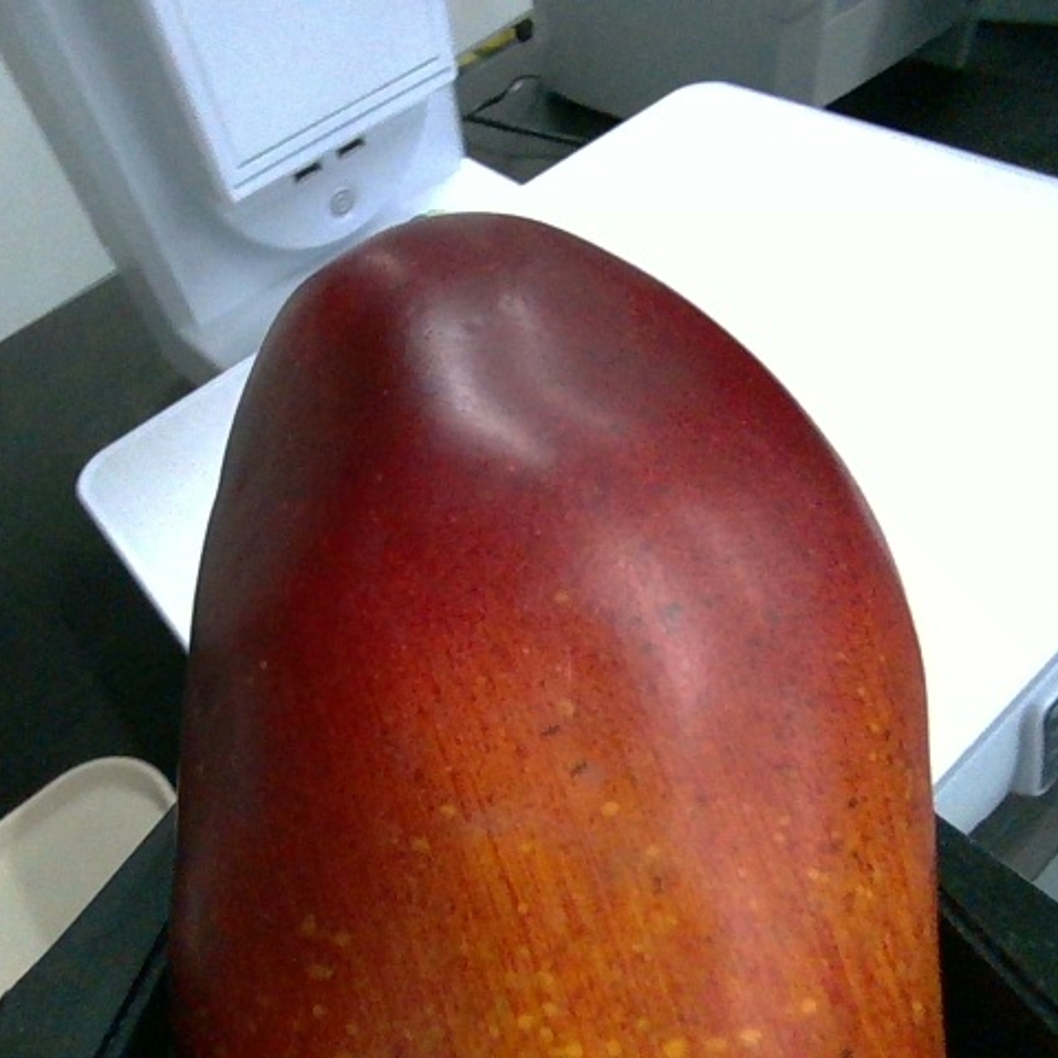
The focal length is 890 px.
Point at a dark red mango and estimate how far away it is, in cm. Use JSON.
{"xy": [554, 772], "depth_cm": 5.9}
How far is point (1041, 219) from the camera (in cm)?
31.8
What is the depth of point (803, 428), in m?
0.07
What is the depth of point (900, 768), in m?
0.06
